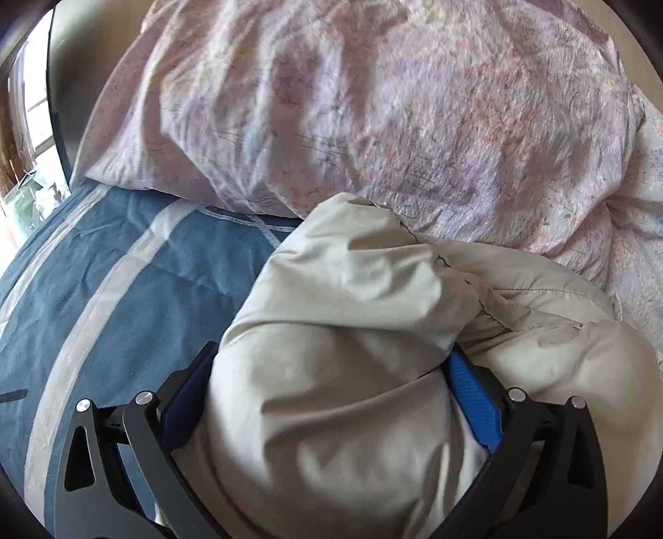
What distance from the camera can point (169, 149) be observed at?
0.151 metres

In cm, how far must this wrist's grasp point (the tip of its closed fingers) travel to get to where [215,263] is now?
9.3

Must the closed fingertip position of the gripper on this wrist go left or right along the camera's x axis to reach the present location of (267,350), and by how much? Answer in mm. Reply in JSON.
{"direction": "left", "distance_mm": 20}

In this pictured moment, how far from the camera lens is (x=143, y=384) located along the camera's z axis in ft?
0.336

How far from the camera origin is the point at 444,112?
0.110m

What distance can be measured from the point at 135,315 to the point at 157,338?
25 millimetres

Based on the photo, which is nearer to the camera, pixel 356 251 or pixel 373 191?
pixel 356 251

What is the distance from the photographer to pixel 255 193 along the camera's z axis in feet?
0.511

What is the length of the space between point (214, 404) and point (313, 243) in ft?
0.225

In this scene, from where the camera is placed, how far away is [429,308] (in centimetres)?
7.9

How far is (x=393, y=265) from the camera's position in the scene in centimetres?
8.2

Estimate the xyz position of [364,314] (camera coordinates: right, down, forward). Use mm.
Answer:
(11, 14, 80)

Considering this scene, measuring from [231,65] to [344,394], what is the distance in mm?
190

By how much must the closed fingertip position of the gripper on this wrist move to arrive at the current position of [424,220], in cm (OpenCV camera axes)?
(5.8, -6.5, 1.7)

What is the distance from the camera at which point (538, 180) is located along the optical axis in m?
0.114

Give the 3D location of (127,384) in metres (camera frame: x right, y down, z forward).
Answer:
(-0.115, 0.065, 0.099)

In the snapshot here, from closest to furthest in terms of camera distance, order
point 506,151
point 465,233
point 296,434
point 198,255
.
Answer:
1. point 296,434
2. point 506,151
3. point 465,233
4. point 198,255

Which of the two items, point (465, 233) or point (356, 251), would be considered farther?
point (465, 233)

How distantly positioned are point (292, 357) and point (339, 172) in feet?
0.358

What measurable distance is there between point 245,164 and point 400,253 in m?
0.113

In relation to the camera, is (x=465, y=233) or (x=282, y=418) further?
(x=465, y=233)

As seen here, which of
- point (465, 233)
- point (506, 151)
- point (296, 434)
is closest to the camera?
point (296, 434)

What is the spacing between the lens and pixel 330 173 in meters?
0.145

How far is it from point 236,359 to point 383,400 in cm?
5.1

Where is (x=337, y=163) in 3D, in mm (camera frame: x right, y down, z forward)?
(4, -61, 140)

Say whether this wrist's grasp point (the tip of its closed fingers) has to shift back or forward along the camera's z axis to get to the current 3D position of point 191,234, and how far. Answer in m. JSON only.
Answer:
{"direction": "forward", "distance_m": 0.044}

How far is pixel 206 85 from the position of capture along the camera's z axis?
0.122 m
